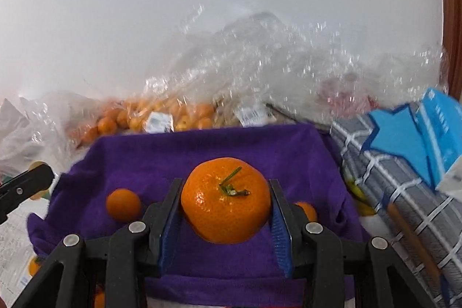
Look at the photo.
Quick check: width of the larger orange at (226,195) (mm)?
40 millimeters
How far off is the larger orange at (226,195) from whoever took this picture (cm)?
9.3 centimeters
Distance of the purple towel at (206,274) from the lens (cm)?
17.1 centimeters
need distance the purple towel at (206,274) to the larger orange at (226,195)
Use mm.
130 millimeters
